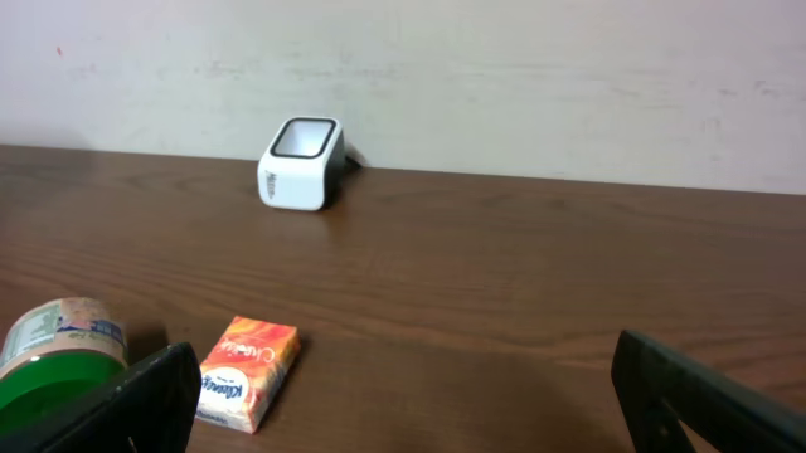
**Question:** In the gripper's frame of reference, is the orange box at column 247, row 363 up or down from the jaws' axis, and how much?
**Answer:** Down by 0.127 metres.

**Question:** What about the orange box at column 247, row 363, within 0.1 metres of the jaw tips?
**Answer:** Nope.

